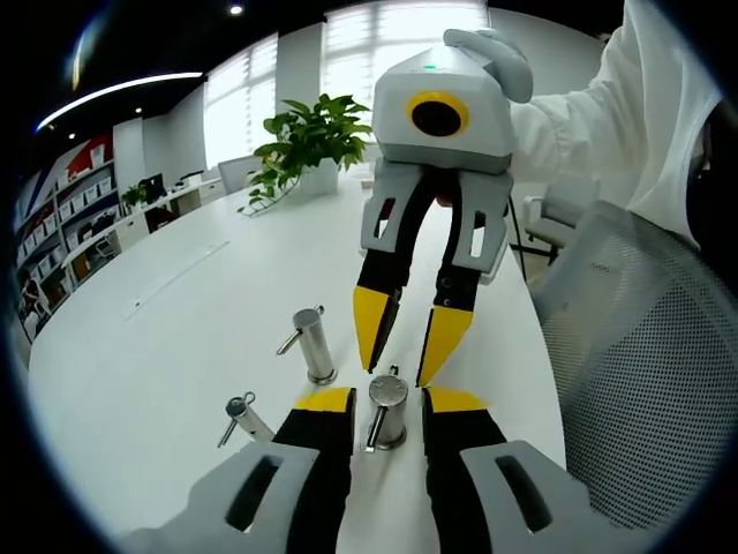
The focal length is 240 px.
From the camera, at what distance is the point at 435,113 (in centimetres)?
8.8

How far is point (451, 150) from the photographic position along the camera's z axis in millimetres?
111

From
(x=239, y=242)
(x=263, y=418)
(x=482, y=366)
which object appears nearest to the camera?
(x=263, y=418)

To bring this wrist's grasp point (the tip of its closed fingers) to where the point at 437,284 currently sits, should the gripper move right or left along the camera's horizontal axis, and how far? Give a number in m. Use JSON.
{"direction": "right", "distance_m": 0.024}

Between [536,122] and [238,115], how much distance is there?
12.764 feet

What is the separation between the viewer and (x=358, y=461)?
0.130m

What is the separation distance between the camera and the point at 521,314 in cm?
25.6

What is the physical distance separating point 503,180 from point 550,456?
0.644ft

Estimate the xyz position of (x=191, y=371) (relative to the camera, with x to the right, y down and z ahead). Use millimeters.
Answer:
(-193, 89, 177)

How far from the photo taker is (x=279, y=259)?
375mm

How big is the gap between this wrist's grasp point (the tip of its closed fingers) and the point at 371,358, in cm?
2.6

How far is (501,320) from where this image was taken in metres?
0.251

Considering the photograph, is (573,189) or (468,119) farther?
(573,189)

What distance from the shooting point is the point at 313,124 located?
26.37 inches

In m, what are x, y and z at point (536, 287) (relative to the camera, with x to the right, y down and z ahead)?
(0.211, 0.008, 0.292)

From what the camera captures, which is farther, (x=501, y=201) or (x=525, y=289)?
(x=525, y=289)

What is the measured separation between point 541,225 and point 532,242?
29.93 inches

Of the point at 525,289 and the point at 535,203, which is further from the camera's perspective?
the point at 535,203

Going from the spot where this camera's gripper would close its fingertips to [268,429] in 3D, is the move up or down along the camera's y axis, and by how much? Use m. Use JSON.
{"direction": "down", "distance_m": 0.032}

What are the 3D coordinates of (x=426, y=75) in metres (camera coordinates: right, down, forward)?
(0.017, -0.086, 0.074)

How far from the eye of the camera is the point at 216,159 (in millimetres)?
2889

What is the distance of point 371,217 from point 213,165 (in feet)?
14.363

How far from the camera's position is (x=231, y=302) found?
274 mm

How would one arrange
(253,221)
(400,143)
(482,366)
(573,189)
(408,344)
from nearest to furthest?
(400,143)
(482,366)
(408,344)
(253,221)
(573,189)

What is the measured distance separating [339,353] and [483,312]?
16.5cm

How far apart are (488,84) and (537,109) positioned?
0.133 meters

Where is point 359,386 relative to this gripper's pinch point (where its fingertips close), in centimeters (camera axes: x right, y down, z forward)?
(-2.4, 2.5, 7.0)
